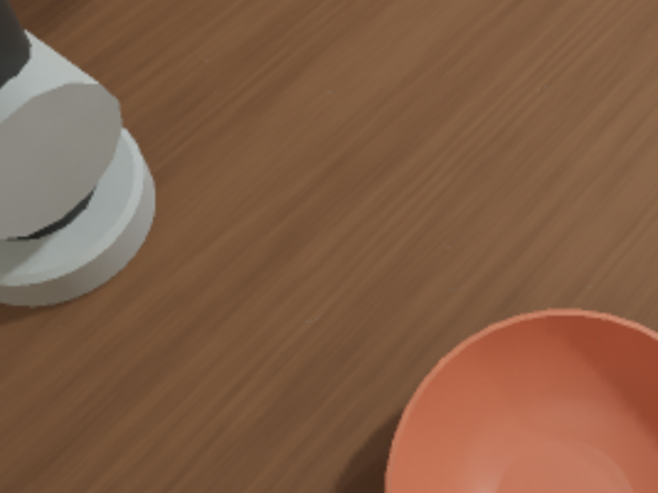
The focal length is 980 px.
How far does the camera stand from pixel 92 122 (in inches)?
19.45

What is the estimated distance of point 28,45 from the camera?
475mm

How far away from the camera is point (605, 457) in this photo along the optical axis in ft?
1.64

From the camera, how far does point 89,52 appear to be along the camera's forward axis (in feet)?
2.14

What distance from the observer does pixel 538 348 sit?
499mm

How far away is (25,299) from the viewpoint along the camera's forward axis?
22.17 inches

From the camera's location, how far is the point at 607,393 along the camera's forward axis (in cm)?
50.2

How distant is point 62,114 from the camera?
47.5 centimetres
